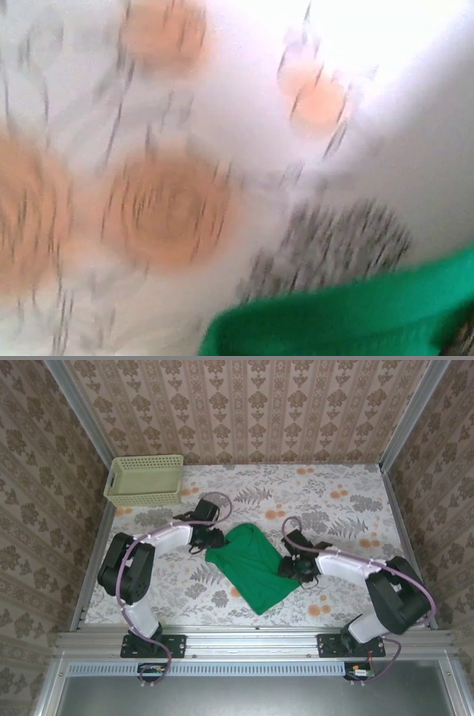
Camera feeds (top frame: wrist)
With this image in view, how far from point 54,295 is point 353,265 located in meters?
0.071

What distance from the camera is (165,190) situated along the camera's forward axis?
0.357ft

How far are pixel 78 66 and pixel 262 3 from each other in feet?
0.142

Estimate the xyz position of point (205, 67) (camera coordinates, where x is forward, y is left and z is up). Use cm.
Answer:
(10.9, 0.7, 2.5)

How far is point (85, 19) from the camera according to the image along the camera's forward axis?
0.346ft

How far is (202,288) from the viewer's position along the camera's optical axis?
0.111 metres

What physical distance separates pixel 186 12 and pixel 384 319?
0.086 meters

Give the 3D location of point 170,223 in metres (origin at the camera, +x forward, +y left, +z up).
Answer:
(0.109, 0.015, -0.011)

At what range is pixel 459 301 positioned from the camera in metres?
0.111

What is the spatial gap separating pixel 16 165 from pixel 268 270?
0.061 metres

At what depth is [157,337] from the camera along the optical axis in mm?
110

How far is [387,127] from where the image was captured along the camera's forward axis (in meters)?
0.114

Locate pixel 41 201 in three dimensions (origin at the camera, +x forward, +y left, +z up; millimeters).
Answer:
(106, 43, -5)

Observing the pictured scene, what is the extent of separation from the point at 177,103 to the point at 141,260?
3.7 cm

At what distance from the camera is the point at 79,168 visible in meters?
0.107

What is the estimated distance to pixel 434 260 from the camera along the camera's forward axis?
0.379 ft

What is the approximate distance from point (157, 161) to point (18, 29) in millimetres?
40

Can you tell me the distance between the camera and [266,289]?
0.369ft
